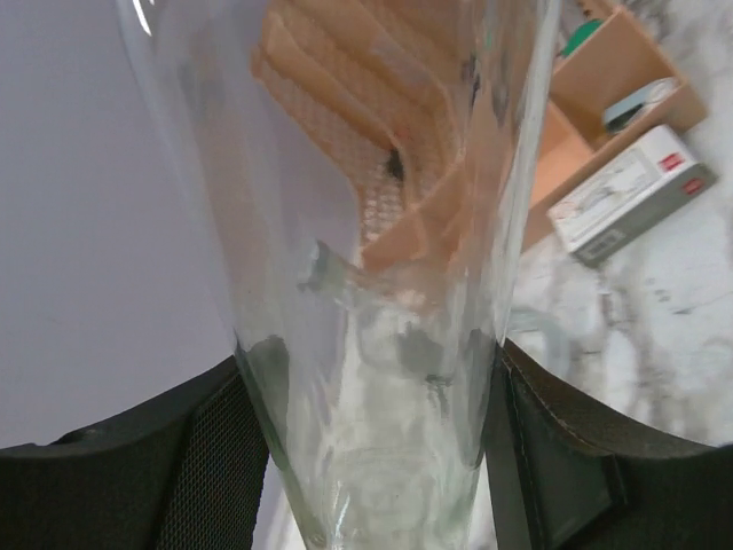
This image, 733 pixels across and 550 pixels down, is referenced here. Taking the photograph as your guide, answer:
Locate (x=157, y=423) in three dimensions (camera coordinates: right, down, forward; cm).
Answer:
(-3.4, 2.4, 8.3)

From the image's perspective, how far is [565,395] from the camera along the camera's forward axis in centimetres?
9.2

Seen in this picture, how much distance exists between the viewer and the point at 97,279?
584 millimetres

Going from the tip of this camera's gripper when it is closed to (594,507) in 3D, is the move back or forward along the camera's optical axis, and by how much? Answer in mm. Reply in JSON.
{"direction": "back", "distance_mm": 93}

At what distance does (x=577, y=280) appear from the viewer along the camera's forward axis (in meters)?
0.412

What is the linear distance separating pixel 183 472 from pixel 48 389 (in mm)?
571

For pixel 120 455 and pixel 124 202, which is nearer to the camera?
pixel 120 455

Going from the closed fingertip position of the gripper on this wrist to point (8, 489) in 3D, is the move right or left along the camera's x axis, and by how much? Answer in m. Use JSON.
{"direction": "left", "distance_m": 0.037}

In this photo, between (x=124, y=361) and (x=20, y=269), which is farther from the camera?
(x=124, y=361)

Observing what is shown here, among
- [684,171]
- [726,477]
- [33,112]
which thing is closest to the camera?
[726,477]

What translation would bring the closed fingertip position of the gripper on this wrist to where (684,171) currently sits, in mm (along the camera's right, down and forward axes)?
(223, -95, 187)

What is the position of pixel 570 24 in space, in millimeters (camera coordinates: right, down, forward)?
(225, -275, 528)

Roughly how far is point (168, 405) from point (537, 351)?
14.86 inches

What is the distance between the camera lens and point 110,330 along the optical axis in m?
0.583

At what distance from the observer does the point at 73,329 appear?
1.852 feet

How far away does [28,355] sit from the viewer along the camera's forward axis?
1.772ft

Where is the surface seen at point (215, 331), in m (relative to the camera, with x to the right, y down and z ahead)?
(-0.190, 0.073, 0.648)

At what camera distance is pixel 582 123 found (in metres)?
0.422

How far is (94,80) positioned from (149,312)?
0.281 m

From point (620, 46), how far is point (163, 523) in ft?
1.481

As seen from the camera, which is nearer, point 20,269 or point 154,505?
point 154,505

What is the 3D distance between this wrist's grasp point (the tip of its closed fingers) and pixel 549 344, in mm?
307

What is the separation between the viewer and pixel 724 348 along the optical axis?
0.979ft

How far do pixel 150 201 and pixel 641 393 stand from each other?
1.870 ft

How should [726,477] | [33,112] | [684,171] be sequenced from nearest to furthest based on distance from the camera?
1. [726,477]
2. [684,171]
3. [33,112]

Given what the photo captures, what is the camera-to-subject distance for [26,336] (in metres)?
0.541

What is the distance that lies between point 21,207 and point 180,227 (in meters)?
0.161
